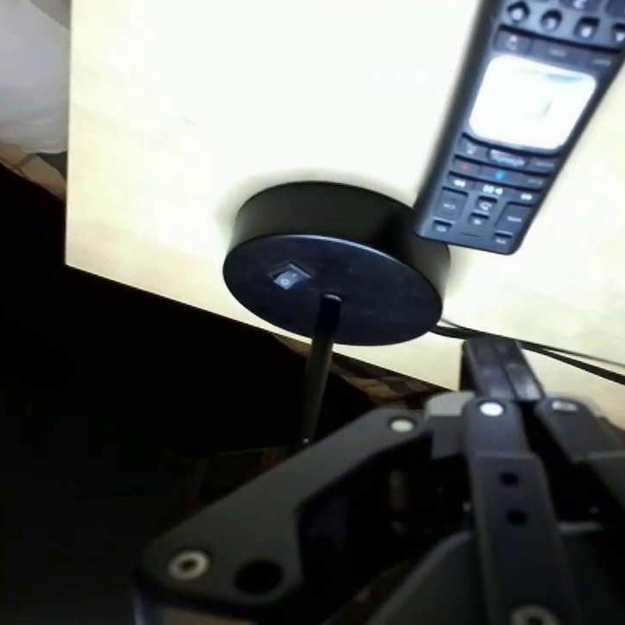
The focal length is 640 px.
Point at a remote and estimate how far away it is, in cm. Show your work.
Location: (527, 112)
Edges: (461, 73), (576, 139)
Size in the image = √((576 - 461)² + (139 - 73)²) = 133 px
Real size ≈ 4.6 cm
Distance from the camera = focal length · real size / size in the image = 640 · 4.6 / 133 = 22.1 cm
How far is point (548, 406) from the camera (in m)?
0.129
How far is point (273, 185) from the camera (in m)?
0.309
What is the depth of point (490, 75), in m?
0.198
